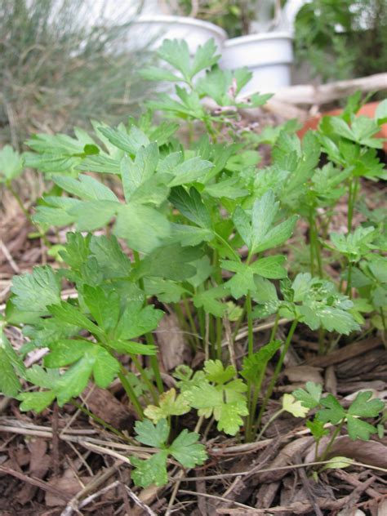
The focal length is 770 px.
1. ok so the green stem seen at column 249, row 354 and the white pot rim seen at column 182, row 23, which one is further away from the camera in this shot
Farther: the white pot rim
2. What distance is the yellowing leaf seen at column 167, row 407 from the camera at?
It's roughly 78.0 cm from the lens.
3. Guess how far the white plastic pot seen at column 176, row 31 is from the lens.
I'd say 193.1 cm.
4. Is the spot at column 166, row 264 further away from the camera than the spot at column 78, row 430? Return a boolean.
false
